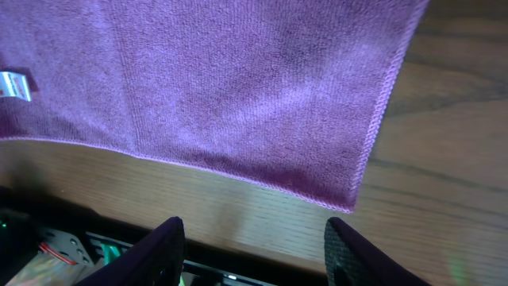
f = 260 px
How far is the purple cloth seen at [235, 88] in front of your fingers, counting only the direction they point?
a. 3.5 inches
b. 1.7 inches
a
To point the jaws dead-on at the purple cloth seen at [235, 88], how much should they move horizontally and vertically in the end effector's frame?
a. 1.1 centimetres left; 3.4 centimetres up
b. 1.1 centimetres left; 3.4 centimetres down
a
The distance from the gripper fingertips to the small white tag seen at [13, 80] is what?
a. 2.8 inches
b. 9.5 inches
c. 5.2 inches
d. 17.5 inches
b
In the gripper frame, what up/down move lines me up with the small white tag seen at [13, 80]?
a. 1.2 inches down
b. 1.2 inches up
b
